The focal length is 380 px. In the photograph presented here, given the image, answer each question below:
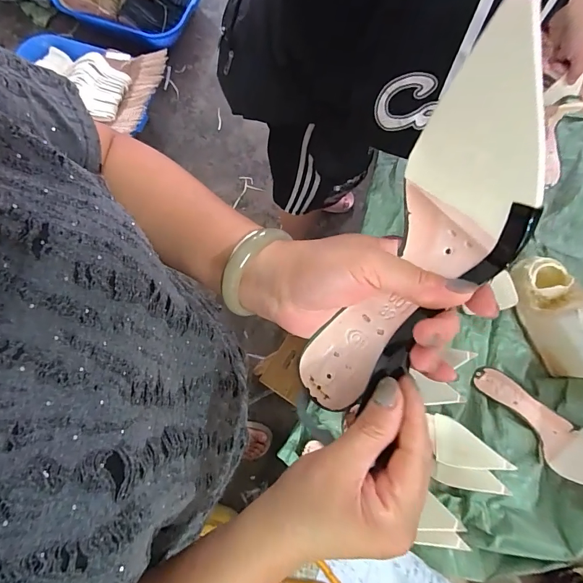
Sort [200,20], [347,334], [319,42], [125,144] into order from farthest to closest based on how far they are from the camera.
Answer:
[200,20] > [319,42] > [125,144] > [347,334]

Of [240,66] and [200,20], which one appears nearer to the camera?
[240,66]

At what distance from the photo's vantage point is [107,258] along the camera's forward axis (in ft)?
0.62

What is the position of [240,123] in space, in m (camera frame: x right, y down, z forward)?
(-0.228, -0.715, 1.580)

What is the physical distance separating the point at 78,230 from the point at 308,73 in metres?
0.52

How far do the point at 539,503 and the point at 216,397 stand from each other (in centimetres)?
54.6

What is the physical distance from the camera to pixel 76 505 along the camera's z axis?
15.9 cm

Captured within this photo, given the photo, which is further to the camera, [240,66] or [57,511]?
[240,66]

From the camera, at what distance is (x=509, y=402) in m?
0.66

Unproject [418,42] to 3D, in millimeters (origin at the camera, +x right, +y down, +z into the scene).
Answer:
(159, -322, 499)

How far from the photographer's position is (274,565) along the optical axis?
0.743 ft

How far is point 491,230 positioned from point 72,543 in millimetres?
259

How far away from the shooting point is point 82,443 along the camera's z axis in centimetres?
17.0

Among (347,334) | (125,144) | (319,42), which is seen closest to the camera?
(347,334)

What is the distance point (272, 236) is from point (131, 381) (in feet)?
0.43

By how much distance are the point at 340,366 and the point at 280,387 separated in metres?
0.69

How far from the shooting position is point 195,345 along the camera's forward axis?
28.9 cm

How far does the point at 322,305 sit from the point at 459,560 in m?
0.55

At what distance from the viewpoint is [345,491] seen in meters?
0.21

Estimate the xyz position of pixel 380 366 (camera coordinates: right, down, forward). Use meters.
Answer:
(0.054, 0.047, 0.248)

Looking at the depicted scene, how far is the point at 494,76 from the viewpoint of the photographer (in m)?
0.19

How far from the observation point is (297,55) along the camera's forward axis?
559 mm

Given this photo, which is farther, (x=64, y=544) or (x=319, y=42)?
(x=319, y=42)
